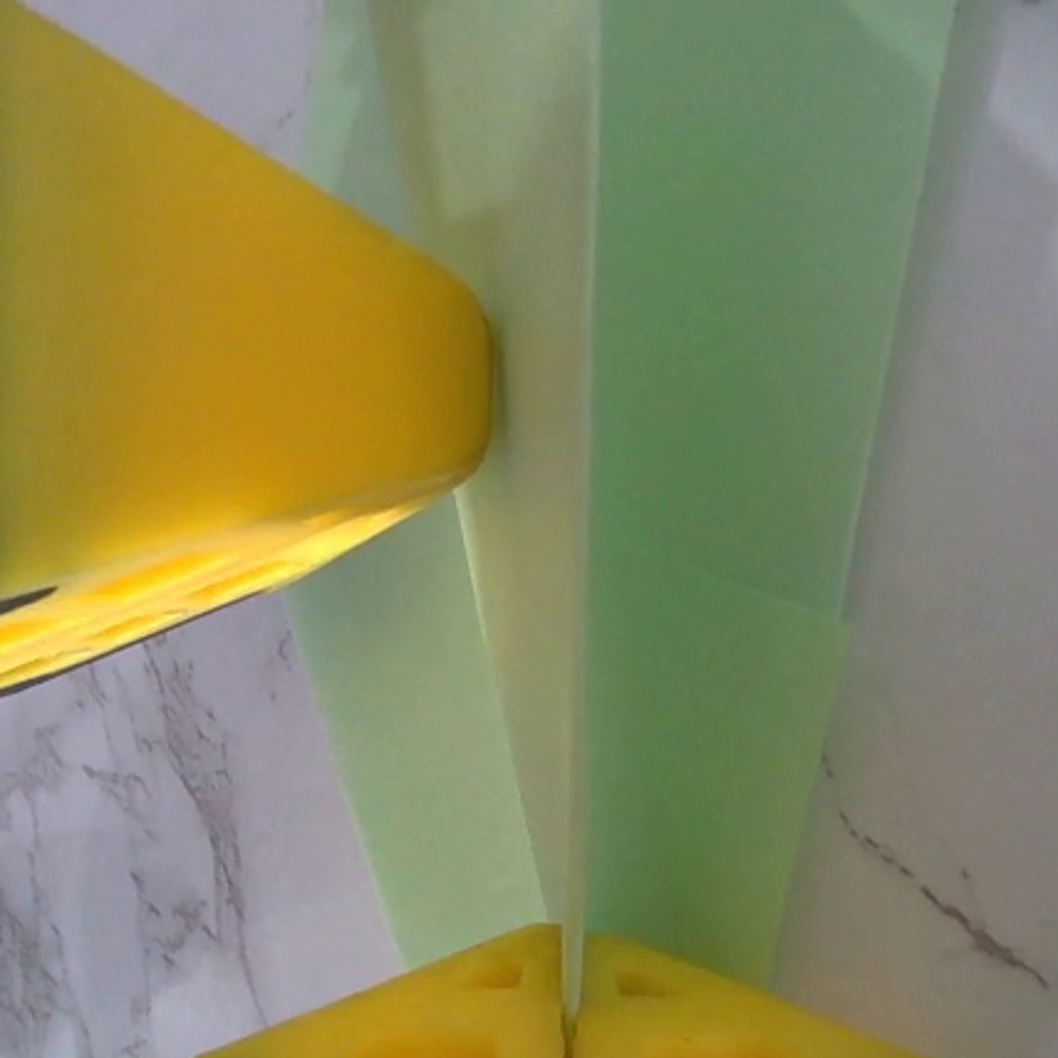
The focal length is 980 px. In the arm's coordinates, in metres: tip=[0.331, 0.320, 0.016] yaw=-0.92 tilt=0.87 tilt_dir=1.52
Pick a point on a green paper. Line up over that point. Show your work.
Green paper: pixel (764, 125)
Going straight down, the gripper lands at: (613, 967)
Gap right in the image ≈ 0.022 m
Gap up in the image ≈ 0.078 m
Image right, in the arm's axes = (cos(yaw), sin(yaw)) = (cos(-0.92), sin(-0.92)) = (0.606, -0.796)
Image up, in the arm's axes = (-sin(yaw), cos(yaw)) = (0.796, 0.606)
Move = gap right * image right + gap up * image up = 0.022 * (0.606, -0.796) + 0.078 * (0.796, 0.606) = (0.075, 0.030) m
Goal = tip + move = (0.331, 0.320) + (0.075, 0.030) = (0.406, 0.350) m
Distance to move = sqrt(0.075^2 + 0.030^2) = 0.081 m
Lined up already (within 0.02 m)? 0.081 >= 0.02, so no
